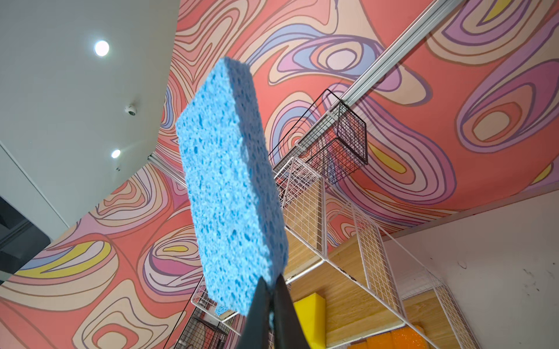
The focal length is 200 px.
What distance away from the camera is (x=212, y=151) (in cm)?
10.5

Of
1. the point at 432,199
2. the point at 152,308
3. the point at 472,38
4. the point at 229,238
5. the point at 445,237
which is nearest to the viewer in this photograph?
the point at 229,238

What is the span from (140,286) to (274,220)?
2.974ft

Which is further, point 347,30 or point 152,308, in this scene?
point 152,308

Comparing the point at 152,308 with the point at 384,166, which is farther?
the point at 152,308

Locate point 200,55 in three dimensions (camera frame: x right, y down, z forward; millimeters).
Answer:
(-215, -348, 616)

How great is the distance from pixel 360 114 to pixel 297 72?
19.8cm

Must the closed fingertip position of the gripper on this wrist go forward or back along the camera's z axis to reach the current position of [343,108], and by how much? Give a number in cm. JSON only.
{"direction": "forward", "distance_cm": 38.3}

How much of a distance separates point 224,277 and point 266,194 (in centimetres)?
5.5

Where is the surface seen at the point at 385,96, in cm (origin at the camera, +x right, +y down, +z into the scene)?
(28.6, -17.5, 47.7)

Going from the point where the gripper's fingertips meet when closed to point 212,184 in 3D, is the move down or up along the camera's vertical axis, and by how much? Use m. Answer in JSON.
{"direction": "up", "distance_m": 0.045}

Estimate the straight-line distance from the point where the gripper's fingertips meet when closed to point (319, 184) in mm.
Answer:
321

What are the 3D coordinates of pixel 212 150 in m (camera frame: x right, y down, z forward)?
(-0.030, -0.012, 0.105)

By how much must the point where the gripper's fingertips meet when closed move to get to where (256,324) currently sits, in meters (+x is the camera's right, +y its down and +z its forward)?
(-0.003, -0.004, -0.029)

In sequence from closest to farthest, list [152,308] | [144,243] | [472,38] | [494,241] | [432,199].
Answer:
[472,38] → [494,241] → [432,199] → [152,308] → [144,243]

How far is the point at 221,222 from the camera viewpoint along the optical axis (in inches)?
4.20

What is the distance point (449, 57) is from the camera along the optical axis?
391 millimetres

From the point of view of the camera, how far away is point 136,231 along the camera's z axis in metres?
0.82

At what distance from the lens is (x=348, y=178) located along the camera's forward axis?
0.66 m

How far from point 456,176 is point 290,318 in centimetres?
66.6

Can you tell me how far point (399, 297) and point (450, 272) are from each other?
11.83 inches

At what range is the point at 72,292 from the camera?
65.5cm

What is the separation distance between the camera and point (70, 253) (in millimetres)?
697

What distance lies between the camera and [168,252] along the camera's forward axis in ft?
2.77

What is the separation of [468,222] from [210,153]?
70.5 cm

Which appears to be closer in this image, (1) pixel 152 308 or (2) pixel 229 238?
(2) pixel 229 238

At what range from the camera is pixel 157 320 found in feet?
2.39
